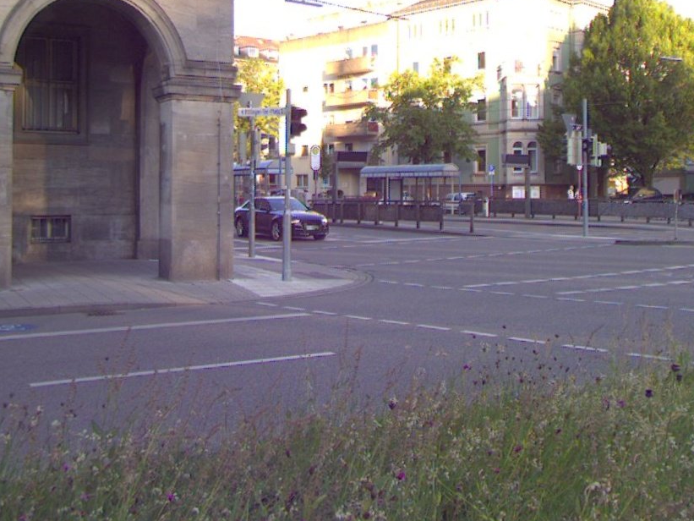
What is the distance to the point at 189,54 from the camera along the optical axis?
14583mm

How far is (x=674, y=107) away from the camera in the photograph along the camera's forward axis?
56805 mm

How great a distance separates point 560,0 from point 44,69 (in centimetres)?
5680

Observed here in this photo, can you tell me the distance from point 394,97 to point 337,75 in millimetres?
14186

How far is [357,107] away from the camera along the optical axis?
74.2 meters

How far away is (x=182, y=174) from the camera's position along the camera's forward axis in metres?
14.7

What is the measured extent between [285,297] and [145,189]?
601cm

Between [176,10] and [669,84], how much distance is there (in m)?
48.9

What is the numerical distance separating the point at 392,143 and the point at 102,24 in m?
55.4

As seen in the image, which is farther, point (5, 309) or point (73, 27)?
point (73, 27)

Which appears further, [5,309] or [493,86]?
[493,86]

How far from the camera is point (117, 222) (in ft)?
57.9

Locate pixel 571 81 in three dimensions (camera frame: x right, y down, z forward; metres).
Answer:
(15.36, -11.83, 56.92)

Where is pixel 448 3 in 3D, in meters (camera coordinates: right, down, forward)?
(8.24, -20.04, 66.34)

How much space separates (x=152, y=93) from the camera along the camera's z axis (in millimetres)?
14942

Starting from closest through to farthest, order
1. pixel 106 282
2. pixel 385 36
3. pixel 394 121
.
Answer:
pixel 106 282, pixel 394 121, pixel 385 36

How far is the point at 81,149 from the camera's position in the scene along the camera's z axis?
17.1 metres

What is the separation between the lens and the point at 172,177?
47.8 ft

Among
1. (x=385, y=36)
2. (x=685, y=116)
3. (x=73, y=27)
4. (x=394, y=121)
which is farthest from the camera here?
(x=385, y=36)

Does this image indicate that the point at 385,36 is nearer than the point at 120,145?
No

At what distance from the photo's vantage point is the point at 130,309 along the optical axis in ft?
38.2

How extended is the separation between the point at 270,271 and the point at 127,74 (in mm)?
5319

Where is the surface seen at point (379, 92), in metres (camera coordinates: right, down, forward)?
(2.48, -12.38, 62.99)
